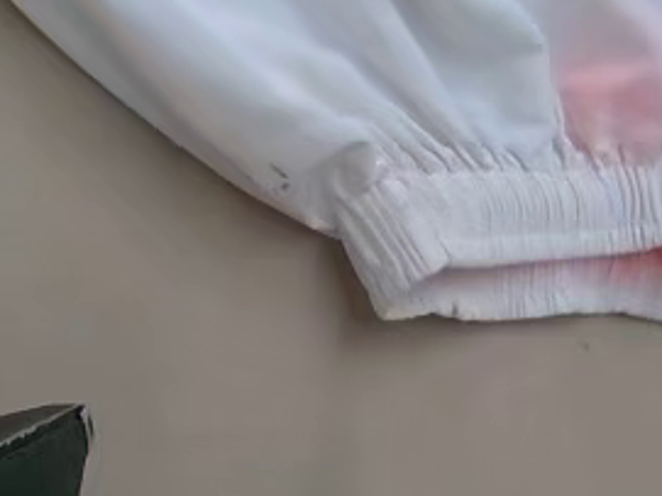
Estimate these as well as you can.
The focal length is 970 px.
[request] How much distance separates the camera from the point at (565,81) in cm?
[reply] around 26.9 centimeters
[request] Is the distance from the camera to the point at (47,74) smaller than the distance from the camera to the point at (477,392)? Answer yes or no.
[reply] yes
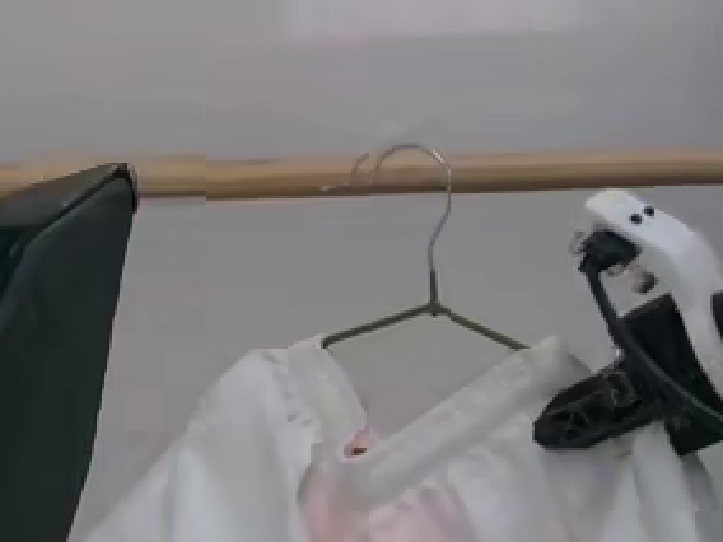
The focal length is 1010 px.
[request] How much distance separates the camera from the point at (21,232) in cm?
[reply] around 7.9 centimeters
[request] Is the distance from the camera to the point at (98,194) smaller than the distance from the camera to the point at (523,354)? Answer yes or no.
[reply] yes
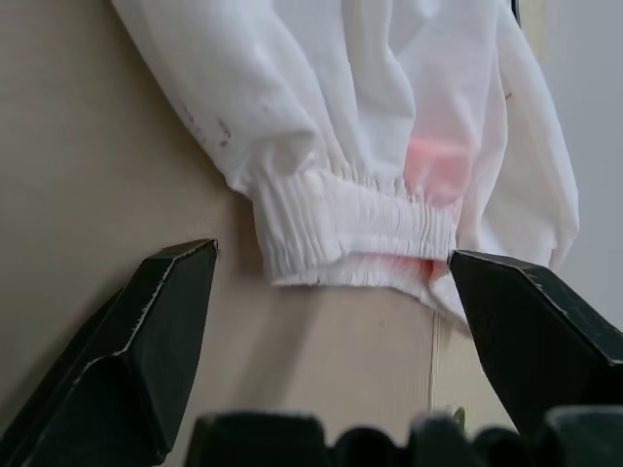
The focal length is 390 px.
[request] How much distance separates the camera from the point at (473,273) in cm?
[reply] around 9.0 centimeters
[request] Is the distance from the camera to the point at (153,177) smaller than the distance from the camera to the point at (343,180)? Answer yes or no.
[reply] yes
